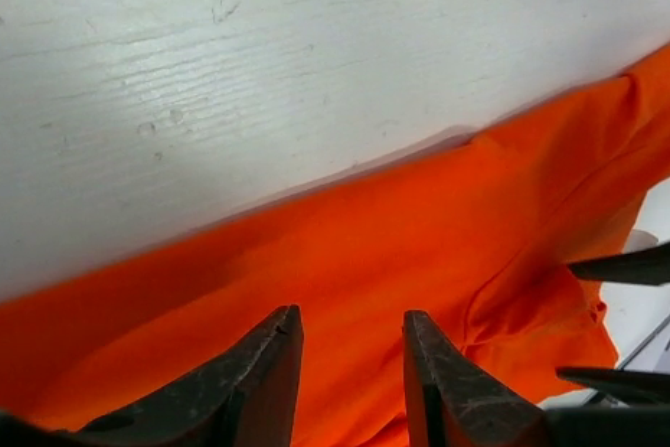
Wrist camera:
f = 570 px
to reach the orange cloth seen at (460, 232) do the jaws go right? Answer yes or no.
yes
